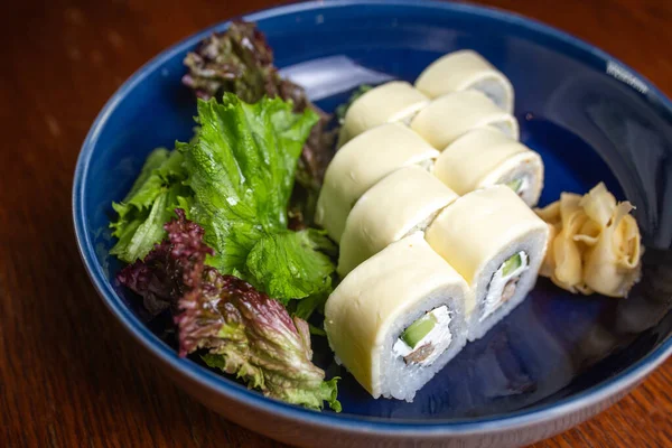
true width of the white cheese wrapped roll at pixel (397,317): 2 in
